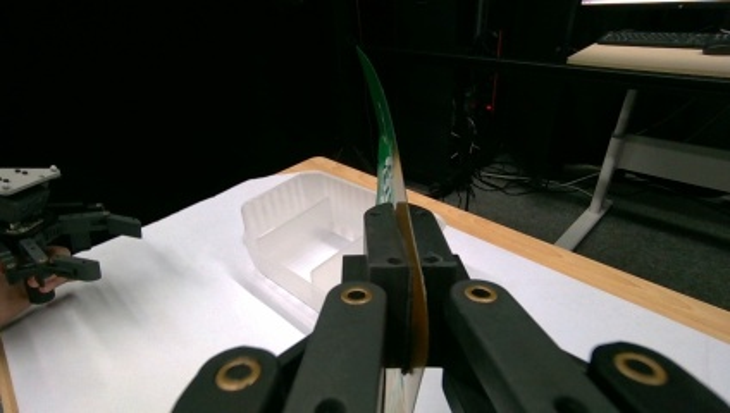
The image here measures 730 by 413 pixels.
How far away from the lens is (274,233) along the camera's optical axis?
47.3cm

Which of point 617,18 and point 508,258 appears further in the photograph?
point 617,18

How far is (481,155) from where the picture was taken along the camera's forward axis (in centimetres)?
210.7

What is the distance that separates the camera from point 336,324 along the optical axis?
0.06 metres

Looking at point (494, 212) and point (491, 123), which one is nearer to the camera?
point (494, 212)

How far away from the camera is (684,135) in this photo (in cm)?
151.0

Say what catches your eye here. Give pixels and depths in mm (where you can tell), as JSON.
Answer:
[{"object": "tray", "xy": [296, 234], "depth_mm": 507}, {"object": "packet", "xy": [391, 164]}]

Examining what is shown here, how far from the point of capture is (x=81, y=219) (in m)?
0.42

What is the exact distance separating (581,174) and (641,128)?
446mm

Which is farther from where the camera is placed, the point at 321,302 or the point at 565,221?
the point at 565,221

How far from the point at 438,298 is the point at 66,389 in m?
0.45

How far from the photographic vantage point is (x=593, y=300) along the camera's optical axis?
1.390 ft

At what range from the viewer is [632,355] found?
54mm

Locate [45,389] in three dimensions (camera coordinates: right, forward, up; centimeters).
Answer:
(-31.3, 36.6, -18.1)

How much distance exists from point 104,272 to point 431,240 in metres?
0.57

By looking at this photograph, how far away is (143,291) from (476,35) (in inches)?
75.74

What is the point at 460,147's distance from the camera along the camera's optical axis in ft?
6.30

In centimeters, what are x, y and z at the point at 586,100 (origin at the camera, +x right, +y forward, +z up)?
(111.5, 186.8, 53.0)
